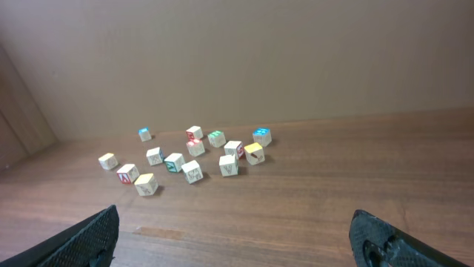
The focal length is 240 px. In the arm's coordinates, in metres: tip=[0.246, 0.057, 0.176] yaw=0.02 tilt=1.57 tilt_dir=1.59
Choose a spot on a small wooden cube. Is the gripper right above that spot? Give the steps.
Small wooden cube: pixel (145, 182)
Spot straight below the gripper: below the picture
Offset right in the picture ≈ -0.207 m
Offset up in the picture ≈ 0.298 m
Picture right, in the arm's axes = (cos(yaw), sin(yaw)) = (cos(0.02), sin(0.02)) = (1.000, 0.020)
Picture up, in the arm's axes = (-sin(yaw), cos(yaw)) = (-0.020, 1.000)
Move = offset right × picture right + offset up × picture up = -0.207 × (1.000, 0.020) + 0.298 × (-0.020, 1.000) = (-0.213, 0.294) m
Target = tip + move = (0.246, 0.057) + (-0.213, 0.294) = (0.033, 0.351) m
Distance to move = √((-0.213)² + 0.294²) = 0.363 m
Lined up (within 0.02 m)? 0.363 ≥ 0.02, so no
